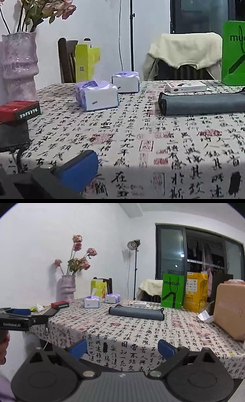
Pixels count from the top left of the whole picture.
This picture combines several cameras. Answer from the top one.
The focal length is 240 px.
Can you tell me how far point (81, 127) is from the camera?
0.531 metres

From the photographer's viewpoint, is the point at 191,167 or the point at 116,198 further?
the point at 116,198

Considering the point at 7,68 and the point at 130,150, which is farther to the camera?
the point at 7,68

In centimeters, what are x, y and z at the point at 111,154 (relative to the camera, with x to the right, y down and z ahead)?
(-2.1, 9.1, 39.3)

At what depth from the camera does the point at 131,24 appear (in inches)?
83.57

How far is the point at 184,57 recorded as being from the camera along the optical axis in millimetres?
1730

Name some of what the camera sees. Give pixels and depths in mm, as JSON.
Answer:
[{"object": "grey towel", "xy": [213, 102], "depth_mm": 560}, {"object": "green bag", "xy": [243, 54], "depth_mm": 865}, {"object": "table", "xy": [144, 184], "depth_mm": 351}, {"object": "white box", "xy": [186, 87], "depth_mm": 823}]

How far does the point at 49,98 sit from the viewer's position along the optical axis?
854mm

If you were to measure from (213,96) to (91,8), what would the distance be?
136.5cm

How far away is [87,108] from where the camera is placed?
65.0 cm

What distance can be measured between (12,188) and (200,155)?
32.8 centimetres

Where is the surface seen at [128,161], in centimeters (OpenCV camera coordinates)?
(0.7, 9.5, 36.4)

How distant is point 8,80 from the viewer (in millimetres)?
742

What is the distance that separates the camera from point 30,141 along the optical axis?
0.459 meters

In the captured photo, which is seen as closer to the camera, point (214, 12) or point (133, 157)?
point (133, 157)

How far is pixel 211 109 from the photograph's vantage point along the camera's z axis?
0.555m

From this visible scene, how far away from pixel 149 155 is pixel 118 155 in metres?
0.051

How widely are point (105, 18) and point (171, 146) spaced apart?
1.843 m
